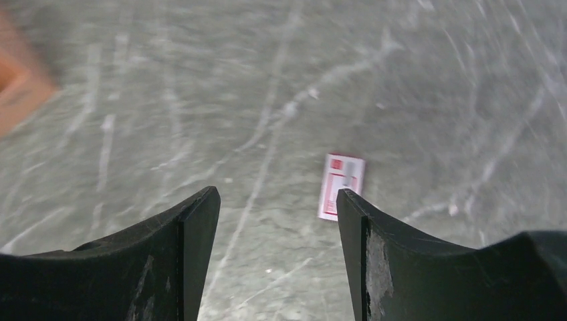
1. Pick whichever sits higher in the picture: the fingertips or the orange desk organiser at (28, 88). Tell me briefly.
In the picture, the orange desk organiser at (28, 88) appears higher than the fingertips.
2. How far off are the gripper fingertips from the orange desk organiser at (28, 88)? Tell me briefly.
Close to 39.6 cm.
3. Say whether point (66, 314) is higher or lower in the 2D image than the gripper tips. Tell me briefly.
In the 2D image, point (66, 314) appears lower than the gripper tips.
